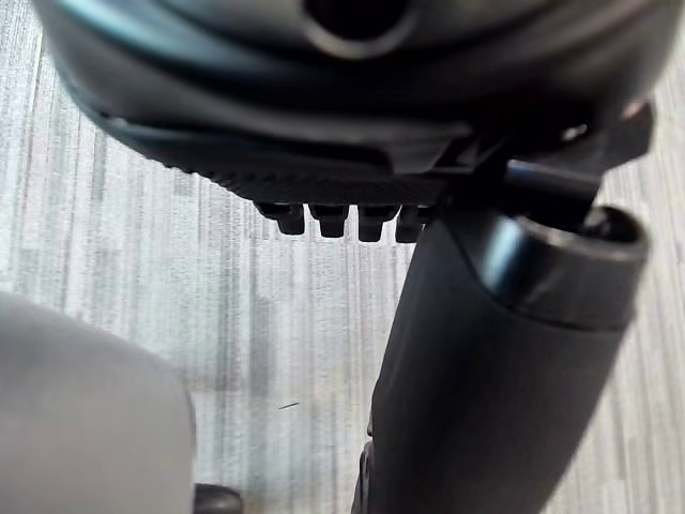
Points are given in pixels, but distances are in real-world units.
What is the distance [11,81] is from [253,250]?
439 millimetres

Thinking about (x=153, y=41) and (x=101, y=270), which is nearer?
(x=153, y=41)

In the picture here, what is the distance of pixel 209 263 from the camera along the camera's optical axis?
0.534 metres

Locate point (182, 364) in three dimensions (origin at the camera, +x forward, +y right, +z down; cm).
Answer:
(50.5, -27.6, 14.4)

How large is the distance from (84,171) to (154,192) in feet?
0.327

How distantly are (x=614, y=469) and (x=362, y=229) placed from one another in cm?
108.4

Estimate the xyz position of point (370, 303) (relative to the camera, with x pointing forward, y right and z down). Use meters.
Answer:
(0.627, 0.028, 0.059)

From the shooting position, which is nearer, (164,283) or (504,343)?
(504,343)

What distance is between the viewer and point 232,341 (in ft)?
1.751

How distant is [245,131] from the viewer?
0.144 feet

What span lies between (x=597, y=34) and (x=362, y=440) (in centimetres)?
64.6

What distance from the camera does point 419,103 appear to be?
42 mm

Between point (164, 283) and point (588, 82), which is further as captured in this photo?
point (164, 283)

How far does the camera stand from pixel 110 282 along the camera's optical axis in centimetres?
48.3

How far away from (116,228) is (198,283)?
0.144 m

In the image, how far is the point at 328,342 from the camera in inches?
23.17

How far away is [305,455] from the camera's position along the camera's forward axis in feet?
1.811

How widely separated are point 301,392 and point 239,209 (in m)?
0.340

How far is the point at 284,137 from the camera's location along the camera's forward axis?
0.045 m

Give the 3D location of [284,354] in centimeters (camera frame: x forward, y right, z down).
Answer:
(56.0, -12.8, 14.3)

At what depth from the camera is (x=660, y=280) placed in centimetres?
94.5

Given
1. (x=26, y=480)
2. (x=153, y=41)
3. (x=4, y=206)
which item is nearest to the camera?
(x=153, y=41)

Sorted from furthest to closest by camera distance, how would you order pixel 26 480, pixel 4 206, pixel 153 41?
pixel 4 206
pixel 26 480
pixel 153 41
